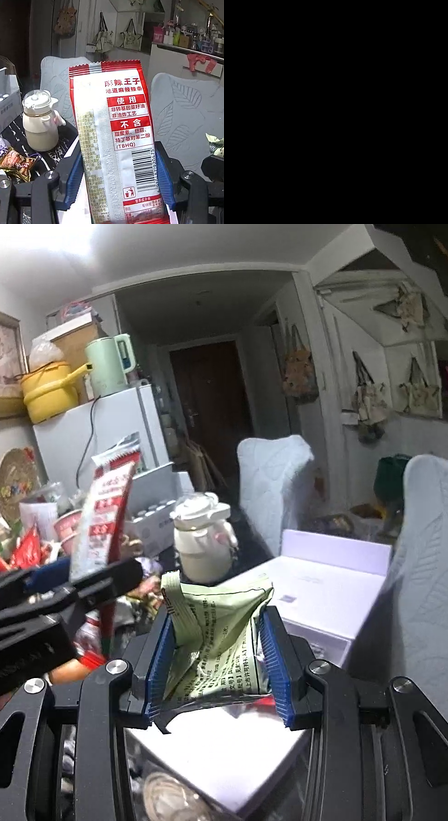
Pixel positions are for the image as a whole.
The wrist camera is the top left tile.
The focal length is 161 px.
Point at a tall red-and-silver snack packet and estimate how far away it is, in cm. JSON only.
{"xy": [118, 147], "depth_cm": 10.1}
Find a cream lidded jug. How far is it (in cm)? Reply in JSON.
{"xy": [40, 124], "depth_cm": 36.3}
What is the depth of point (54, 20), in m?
2.51
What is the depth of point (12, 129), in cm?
47.5
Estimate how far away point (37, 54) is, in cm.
309.0
